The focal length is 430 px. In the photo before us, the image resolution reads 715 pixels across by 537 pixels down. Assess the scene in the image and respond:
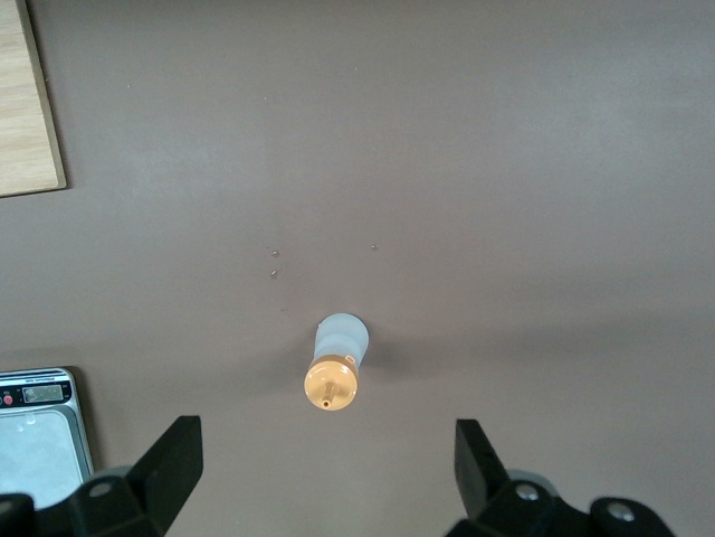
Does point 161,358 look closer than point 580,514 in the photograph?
No

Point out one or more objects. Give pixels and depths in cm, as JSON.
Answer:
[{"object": "bottle", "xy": [336, 364], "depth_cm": 42.4}]

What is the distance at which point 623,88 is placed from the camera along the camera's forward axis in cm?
52.4

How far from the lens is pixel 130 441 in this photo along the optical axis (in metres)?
0.621

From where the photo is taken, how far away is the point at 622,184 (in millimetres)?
542

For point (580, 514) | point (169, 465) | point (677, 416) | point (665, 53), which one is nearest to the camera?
point (580, 514)

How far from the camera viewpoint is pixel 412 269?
568 mm

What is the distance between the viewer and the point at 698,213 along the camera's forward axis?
0.545 metres

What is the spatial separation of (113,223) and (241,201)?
17.7 cm

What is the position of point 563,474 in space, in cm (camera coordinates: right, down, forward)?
(28.9, 29.0, 60.8)

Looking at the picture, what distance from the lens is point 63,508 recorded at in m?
0.102

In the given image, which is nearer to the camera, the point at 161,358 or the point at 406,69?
the point at 406,69

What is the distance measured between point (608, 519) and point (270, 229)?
514mm

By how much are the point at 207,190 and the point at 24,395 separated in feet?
1.262

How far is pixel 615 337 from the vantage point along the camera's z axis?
1.884ft

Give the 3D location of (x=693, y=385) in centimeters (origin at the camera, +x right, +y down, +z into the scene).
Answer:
(45.2, 15.6, 58.1)

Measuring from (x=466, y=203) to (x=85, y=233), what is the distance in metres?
0.506

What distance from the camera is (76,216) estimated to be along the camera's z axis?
22.49 inches
